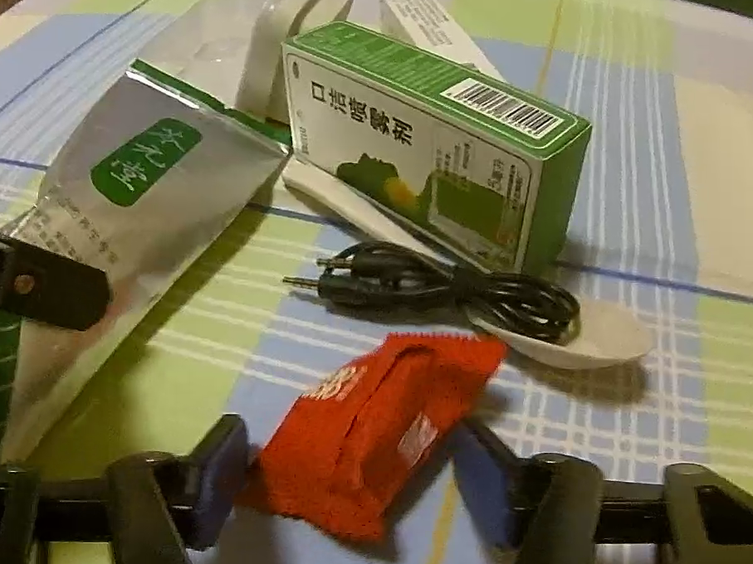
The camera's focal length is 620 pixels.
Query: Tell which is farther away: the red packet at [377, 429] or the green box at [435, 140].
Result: the green box
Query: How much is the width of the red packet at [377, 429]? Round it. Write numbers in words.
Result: three centimetres
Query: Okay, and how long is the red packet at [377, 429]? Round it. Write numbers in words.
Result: six centimetres
